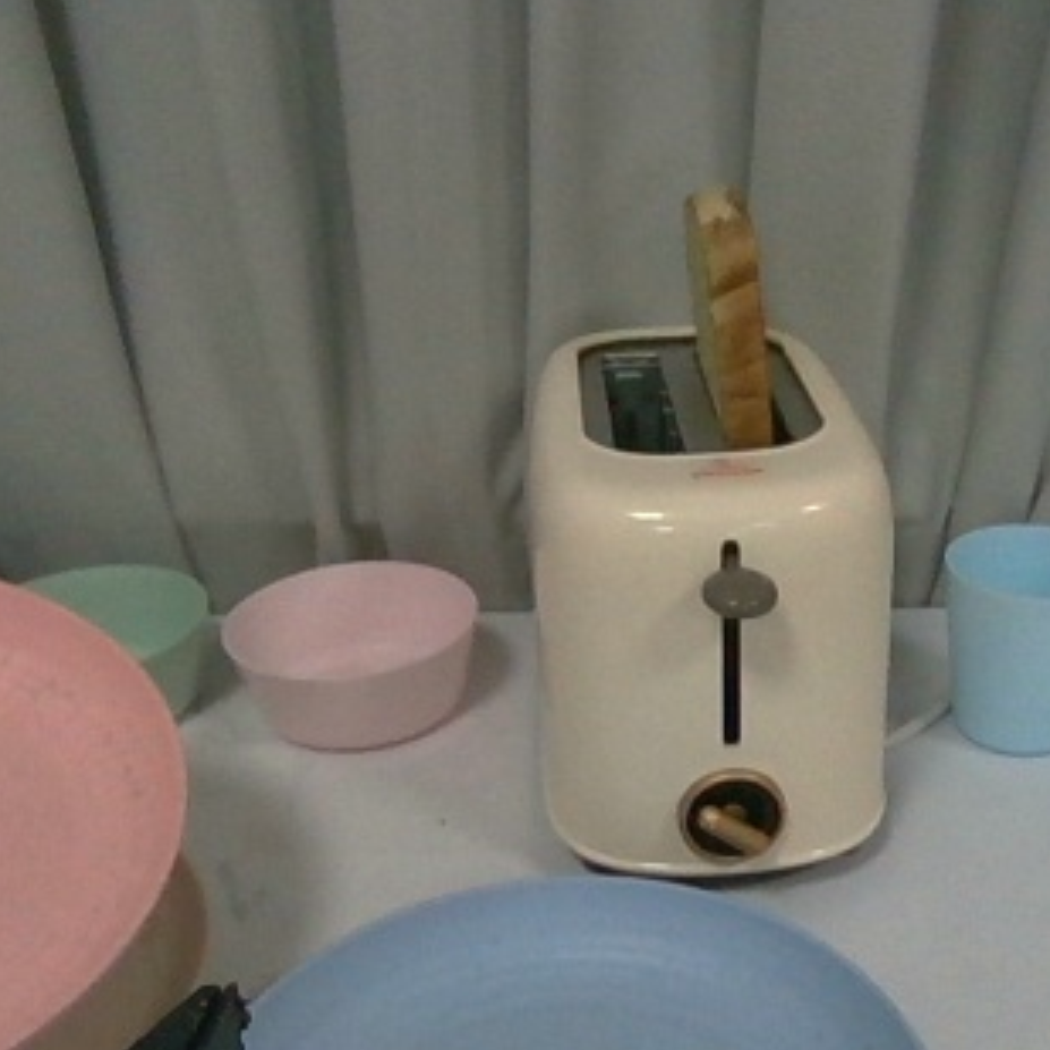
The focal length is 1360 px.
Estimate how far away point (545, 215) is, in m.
0.580
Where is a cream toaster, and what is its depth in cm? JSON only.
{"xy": [711, 586], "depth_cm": 44.2}
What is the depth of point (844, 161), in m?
0.563
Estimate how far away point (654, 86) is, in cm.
56.2
